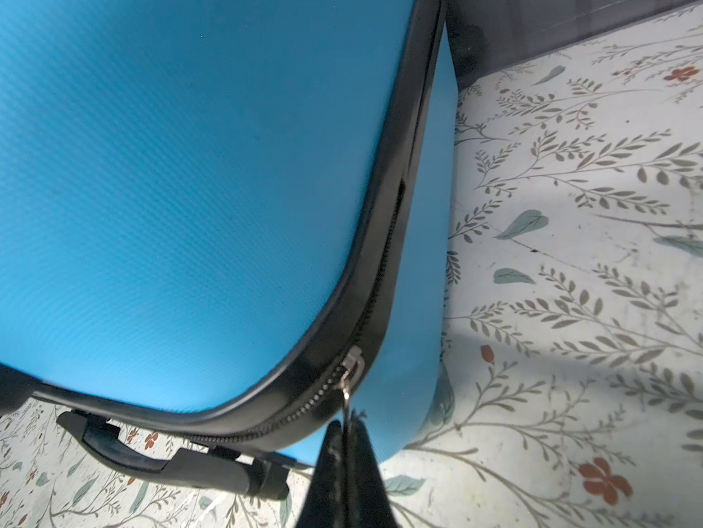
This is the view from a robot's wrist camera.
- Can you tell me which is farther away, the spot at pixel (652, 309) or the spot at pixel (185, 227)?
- The spot at pixel (652, 309)
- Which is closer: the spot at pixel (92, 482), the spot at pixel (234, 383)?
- The spot at pixel (234, 383)
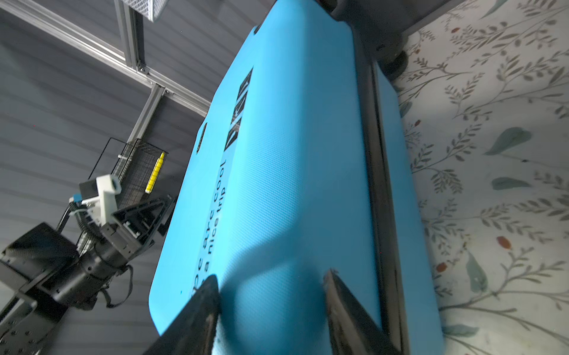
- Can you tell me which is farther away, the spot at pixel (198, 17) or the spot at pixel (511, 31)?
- The spot at pixel (198, 17)
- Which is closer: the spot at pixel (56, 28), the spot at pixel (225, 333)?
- The spot at pixel (225, 333)
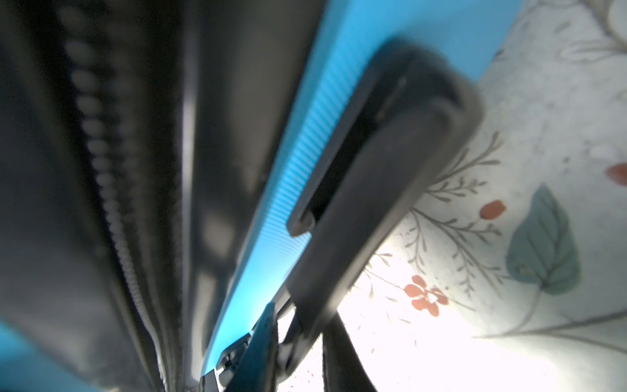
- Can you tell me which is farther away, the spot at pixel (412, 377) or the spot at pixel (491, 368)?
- The spot at pixel (412, 377)
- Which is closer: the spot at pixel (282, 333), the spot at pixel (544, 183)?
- The spot at pixel (544, 183)
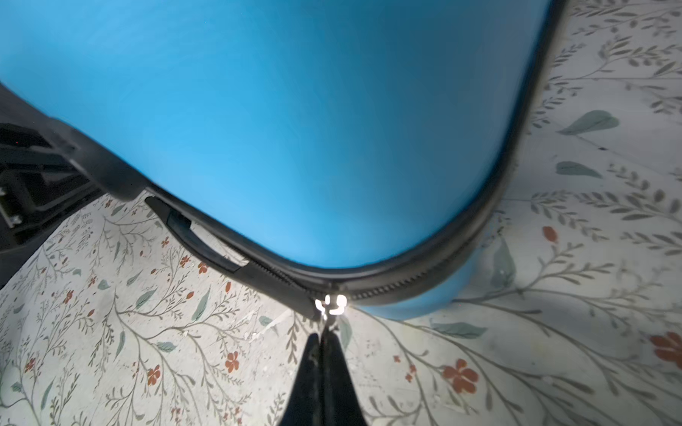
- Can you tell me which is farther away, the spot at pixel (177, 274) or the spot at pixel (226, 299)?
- The spot at pixel (177, 274)
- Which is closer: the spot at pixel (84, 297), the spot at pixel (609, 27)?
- The spot at pixel (609, 27)
